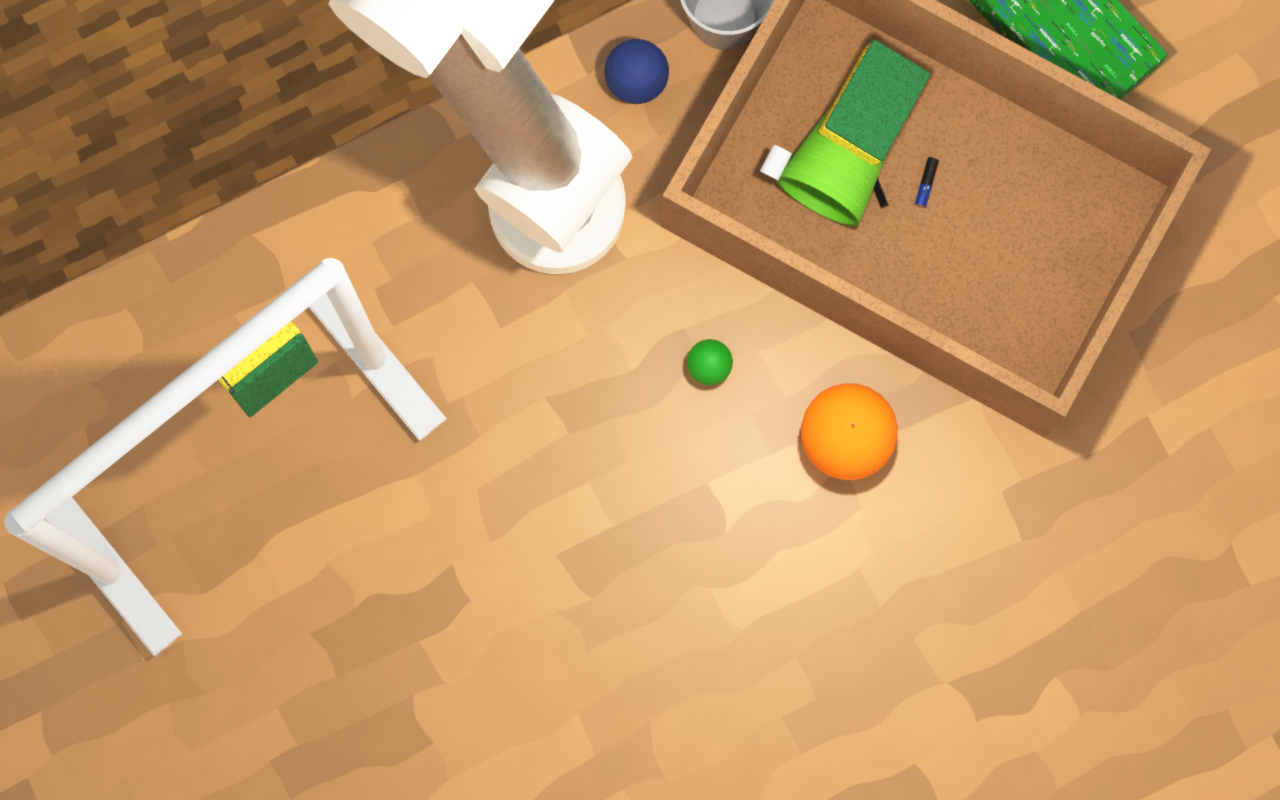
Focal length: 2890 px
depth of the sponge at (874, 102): 2.44 m
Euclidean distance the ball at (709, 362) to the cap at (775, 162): 0.18 m
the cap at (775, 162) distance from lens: 2.47 m
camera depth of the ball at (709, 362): 2.47 m
